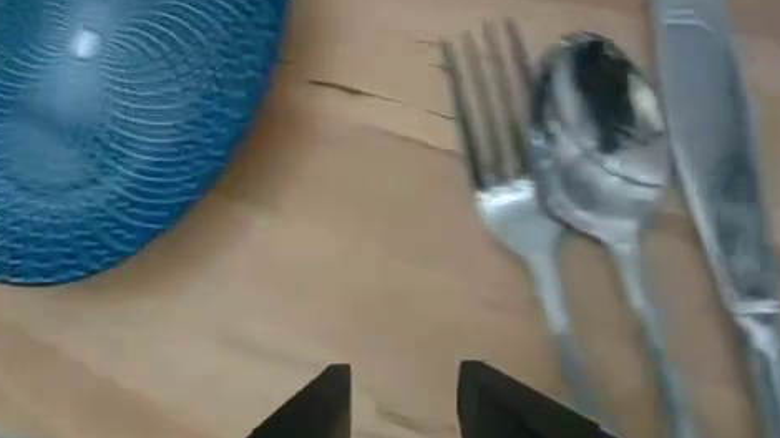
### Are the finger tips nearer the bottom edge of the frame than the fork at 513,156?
Yes.

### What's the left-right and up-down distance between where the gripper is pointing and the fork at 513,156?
To point right at the fork at 513,156, I need to shift 4.3 cm to the right and 3.5 cm up.

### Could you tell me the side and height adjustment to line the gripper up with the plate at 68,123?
To center the plate at 68,123 on the tool axis, the gripper moves 13.6 cm to the left and 4.2 cm up.

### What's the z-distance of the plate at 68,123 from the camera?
The distance from the camera to the plate at 68,123 comes out to 23.7 cm.

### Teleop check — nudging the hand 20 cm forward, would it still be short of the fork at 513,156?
No.

